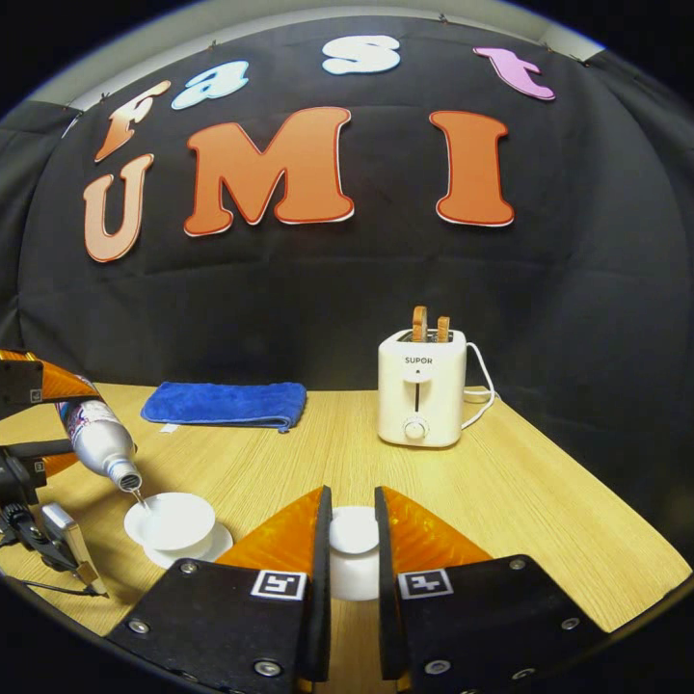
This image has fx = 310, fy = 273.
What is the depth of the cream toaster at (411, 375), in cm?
42.3
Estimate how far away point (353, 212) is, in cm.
52.7
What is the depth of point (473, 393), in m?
0.597
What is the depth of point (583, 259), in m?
0.462
